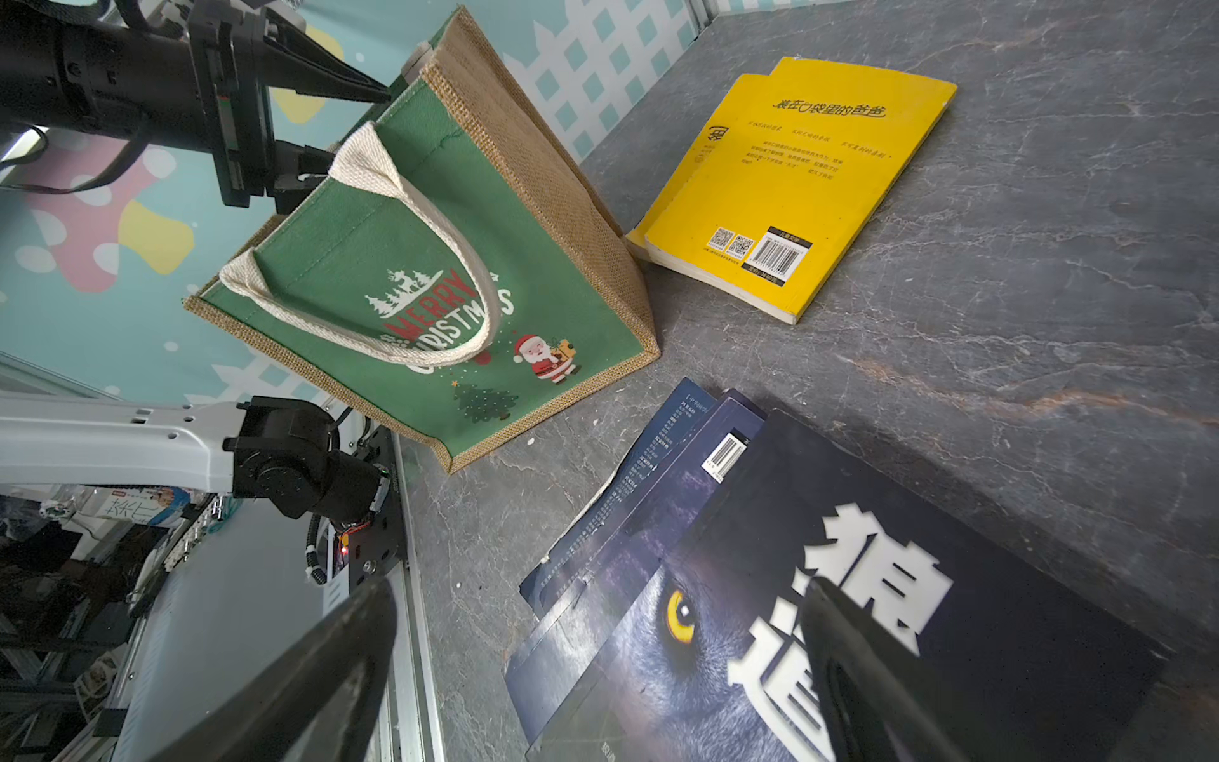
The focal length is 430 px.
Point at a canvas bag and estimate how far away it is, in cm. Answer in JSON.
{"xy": [329, 263], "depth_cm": 27.3}
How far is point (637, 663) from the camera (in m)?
0.209
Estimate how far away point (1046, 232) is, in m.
0.248
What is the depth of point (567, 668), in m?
0.238
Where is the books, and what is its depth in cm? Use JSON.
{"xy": [1023, 594], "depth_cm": 15.8}
